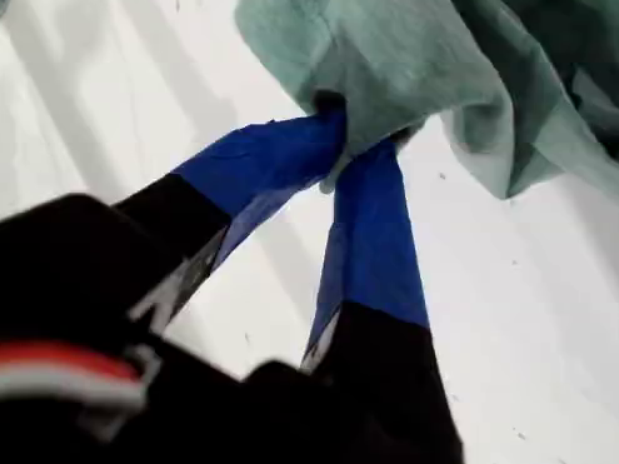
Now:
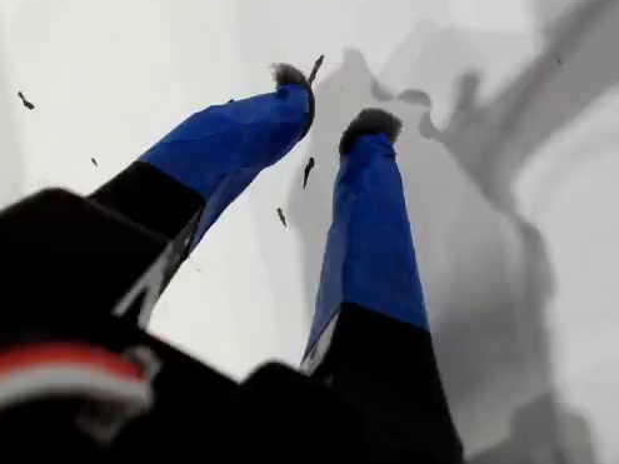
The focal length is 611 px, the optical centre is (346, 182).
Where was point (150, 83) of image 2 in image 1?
[504, 338]
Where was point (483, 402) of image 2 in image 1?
out of view
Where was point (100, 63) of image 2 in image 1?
[457, 328]
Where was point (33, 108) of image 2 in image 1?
hidden
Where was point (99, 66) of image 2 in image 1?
[457, 331]
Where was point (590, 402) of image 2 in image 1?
out of view
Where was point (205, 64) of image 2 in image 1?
[550, 323]
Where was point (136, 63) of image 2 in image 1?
[489, 326]
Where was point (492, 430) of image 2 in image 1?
out of view
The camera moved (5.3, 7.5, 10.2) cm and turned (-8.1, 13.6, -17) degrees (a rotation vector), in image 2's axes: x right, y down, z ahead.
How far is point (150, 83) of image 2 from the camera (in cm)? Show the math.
Match in image 1: (504, 338)
Lens distortion: small
With the camera's turn undone = (504, 338) rotated by (8.1, -13.6, 17) degrees = (318, 263)
Parallax in y = 263 - 83 = 180 px
Pixels from centre = 263 - 182 = 81 px
Depth = (focal length * move down - pixels from centre * move ahead) / parallax = (611 * 7.5 - 81 * 10.2) / 180 = (4582.5 - 826.2) / 180 = 3756.3 / 180 = 20.9 cm
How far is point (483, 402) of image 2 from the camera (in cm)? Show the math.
Match in image 1: out of view, so can't triangulate
Depth by eye: about 16.8 cm
